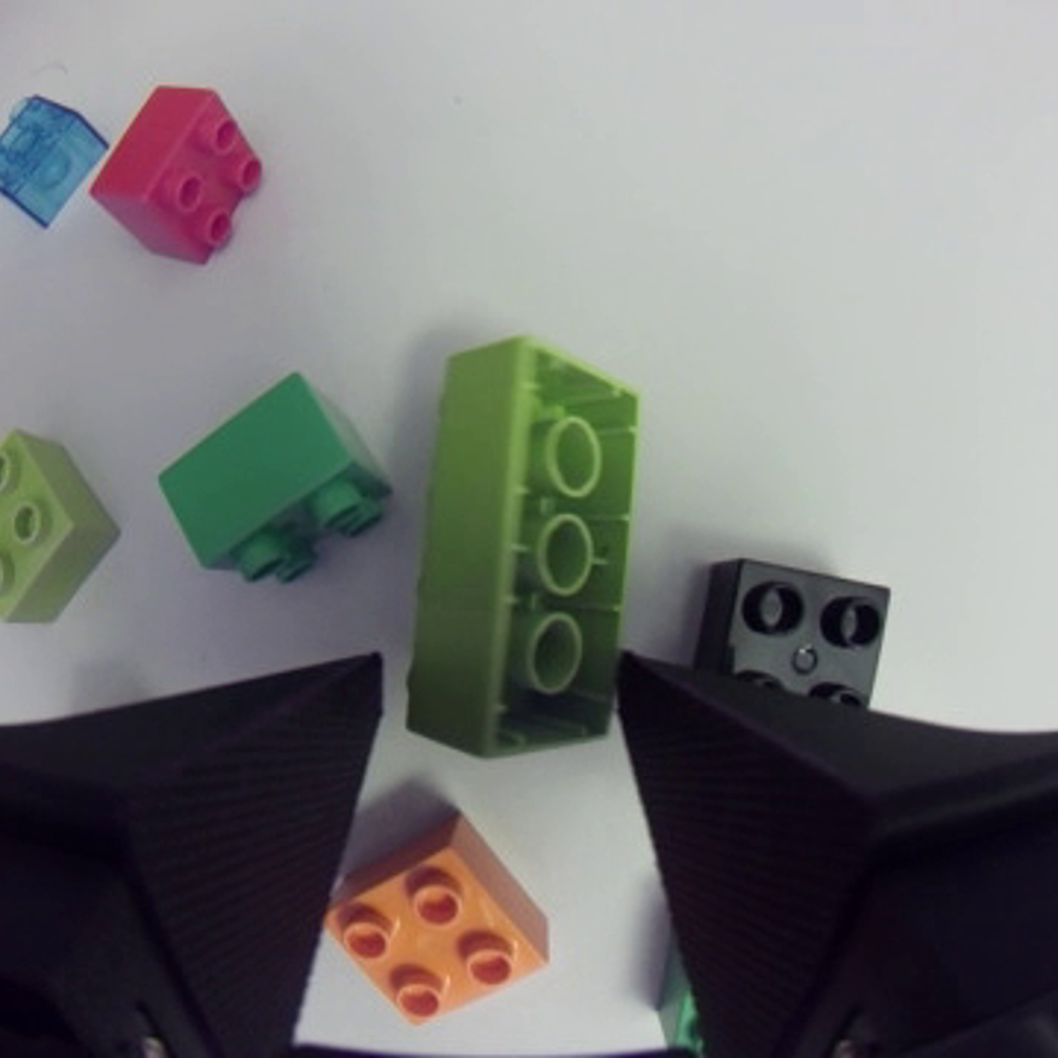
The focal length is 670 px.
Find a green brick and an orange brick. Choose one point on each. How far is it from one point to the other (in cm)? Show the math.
Green brick: pixel (539, 421), depth ≈ 13.0 cm
Orange brick: pixel (433, 921), depth ≈ 10.1 cm
Difference in the image plane ≈ 9.2 cm
Depth difference = 13.0 − 10.1 = 2.9 cm
Straight-line distance = √(difference in the image plane² + depth difference²) = √(9.2² + 2.9²) = 9.6 cm
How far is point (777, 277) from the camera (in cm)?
13.7
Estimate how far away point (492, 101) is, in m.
0.147
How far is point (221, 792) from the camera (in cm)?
6.6
